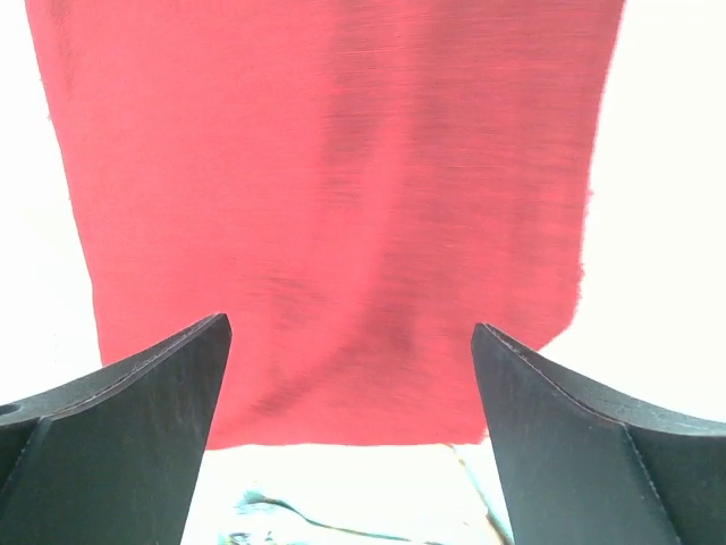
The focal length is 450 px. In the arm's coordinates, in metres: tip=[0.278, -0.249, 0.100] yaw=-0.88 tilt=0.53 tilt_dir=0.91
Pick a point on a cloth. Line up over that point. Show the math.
Cloth: at (352, 176)
Going straight down, the gripper lands at: (375, 256)
Gap right in the picture ~ -0.011 m
Gap up in the picture ~ 0.040 m
Picture right, in the arm's axes = (cos(yaw), sin(yaw)) = (cos(-0.88), sin(-0.88)) = (0.637, -0.771)
Picture up, in the arm's axes = (-sin(yaw), cos(yaw)) = (0.771, 0.637)
Move = gap right * picture right + gap up * picture up = -0.011 * (0.637, -0.771) + 0.040 * (0.771, 0.637) = (0.024, 0.034) m
Target = tip + move = (0.278, -0.249) + (0.024, 0.034) = (0.302, -0.215) m
Length of the move = sqrt(0.024**2 + 0.034**2) = 0.042 m
Lined up to begin with (within 0.02 m)? 0.042 >= 0.02, so no
